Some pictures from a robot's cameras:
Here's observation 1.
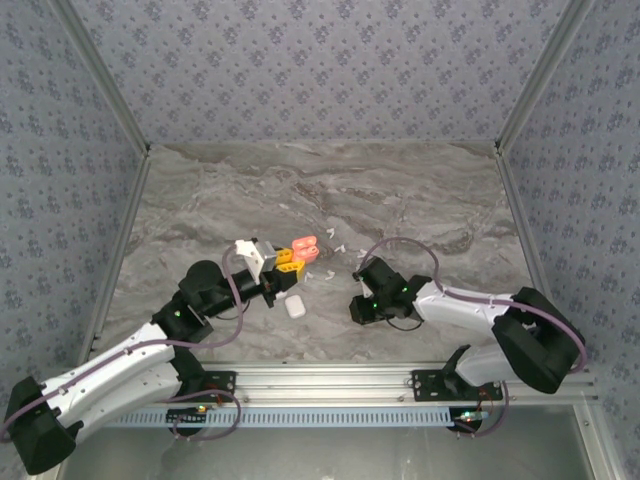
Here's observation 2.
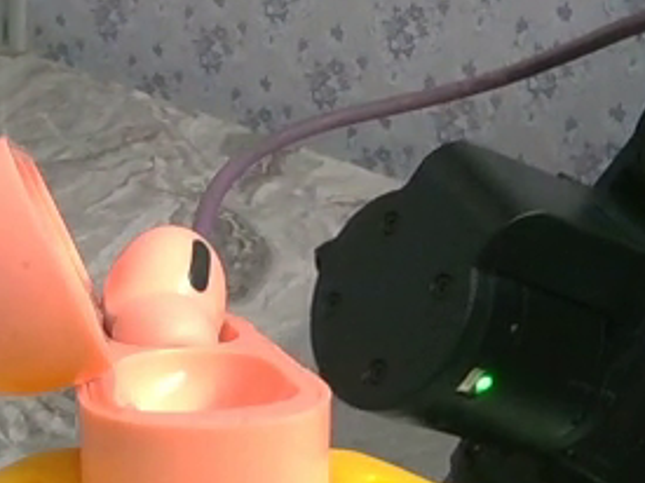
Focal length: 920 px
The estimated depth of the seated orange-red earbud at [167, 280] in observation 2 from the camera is ten centimetres.
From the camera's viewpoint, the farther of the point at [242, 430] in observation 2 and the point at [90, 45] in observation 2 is the point at [90, 45] in observation 2.
